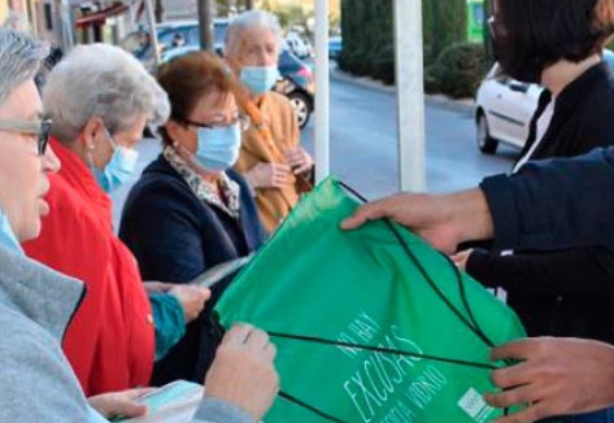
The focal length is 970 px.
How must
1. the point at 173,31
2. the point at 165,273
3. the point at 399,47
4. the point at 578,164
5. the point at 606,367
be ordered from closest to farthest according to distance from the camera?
1. the point at 606,367
2. the point at 578,164
3. the point at 399,47
4. the point at 165,273
5. the point at 173,31

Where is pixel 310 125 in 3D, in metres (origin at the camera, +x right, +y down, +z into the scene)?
(0.08, -1.65, 18.51)

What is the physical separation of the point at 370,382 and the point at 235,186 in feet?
7.33

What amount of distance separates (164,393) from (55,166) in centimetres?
80

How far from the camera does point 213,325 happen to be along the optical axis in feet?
5.92

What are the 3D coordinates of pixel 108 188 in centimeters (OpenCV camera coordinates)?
(-71, -8, 355)

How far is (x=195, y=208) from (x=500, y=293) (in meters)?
1.32

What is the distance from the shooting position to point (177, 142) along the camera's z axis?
144 inches

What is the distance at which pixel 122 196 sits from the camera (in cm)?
1067

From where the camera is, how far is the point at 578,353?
1552mm

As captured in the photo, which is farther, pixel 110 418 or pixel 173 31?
pixel 173 31

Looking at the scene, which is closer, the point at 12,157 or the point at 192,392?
the point at 12,157

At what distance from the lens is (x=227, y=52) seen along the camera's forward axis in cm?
579

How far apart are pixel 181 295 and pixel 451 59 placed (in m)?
20.6

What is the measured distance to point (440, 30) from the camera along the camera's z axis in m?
26.1

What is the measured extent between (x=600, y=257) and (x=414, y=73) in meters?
0.62

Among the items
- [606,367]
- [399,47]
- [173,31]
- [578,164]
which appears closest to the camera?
[606,367]

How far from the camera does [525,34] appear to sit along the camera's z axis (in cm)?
240

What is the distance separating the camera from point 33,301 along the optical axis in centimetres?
145

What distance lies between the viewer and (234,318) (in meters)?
1.62

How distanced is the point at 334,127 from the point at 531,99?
6457 mm

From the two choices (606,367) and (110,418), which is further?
(110,418)

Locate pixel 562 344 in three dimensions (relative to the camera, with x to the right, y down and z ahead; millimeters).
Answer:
(420, 219, 1580)
